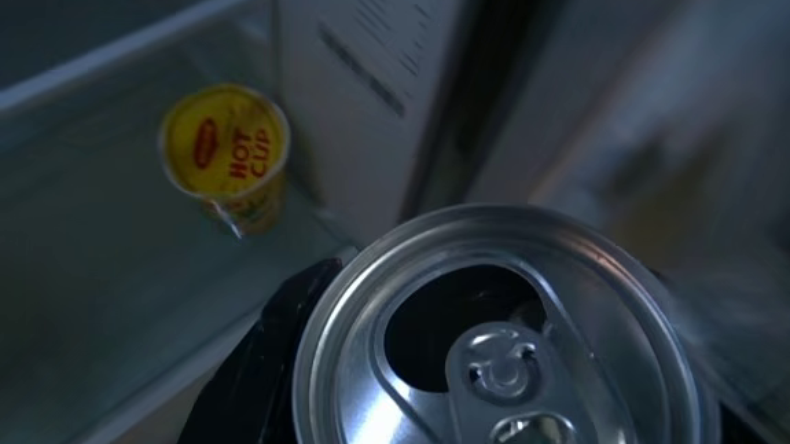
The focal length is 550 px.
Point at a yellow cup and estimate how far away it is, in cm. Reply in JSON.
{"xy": [224, 154], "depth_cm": 41.8}
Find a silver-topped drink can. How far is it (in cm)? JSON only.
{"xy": [503, 389], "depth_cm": 6.7}
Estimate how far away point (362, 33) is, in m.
0.287
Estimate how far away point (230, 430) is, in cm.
6.5
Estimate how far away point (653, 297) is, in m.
0.072
